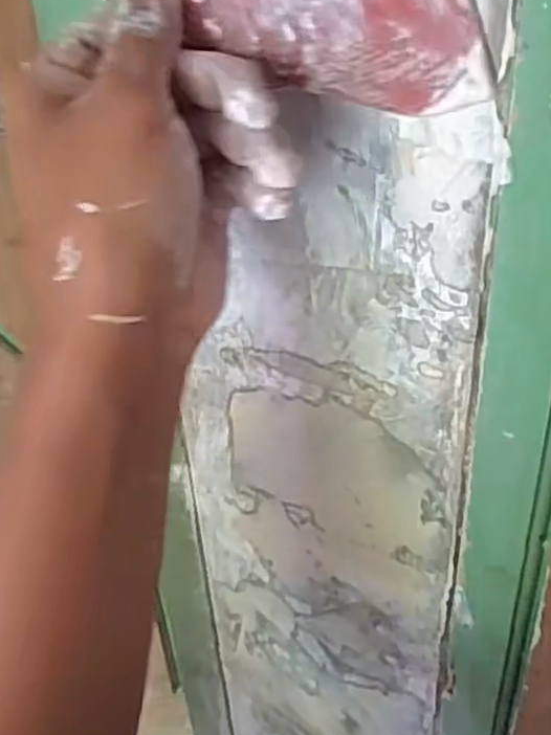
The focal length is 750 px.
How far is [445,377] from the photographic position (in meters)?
0.277

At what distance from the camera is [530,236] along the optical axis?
0.227 metres

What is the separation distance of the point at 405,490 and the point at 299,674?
0.651ft

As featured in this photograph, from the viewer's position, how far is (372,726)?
45.2cm

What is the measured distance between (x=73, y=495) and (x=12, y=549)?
0.023 metres

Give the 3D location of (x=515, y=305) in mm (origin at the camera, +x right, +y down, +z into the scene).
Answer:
(82, -21, 244)

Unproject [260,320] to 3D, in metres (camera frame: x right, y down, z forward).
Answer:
(-0.005, -0.020, 0.320)

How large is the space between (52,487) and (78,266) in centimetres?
6.3

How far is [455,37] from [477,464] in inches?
6.46

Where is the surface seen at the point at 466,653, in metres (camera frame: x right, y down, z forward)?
(0.094, 0.139, 0.367)

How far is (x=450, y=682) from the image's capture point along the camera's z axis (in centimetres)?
38.6

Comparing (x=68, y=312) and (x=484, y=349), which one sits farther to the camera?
(x=484, y=349)

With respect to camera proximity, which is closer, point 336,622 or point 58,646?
point 58,646

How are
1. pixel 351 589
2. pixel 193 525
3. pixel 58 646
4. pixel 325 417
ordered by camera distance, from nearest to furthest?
pixel 58 646
pixel 325 417
pixel 351 589
pixel 193 525

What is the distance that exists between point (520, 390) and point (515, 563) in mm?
93

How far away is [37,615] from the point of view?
0.237m

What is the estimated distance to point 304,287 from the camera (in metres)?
0.294

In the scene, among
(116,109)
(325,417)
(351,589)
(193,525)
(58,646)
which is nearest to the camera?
(116,109)

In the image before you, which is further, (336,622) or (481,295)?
(336,622)

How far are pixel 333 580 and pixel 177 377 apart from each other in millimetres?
188

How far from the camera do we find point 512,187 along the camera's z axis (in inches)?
8.74

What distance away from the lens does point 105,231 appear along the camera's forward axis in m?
0.209

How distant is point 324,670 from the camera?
447 millimetres
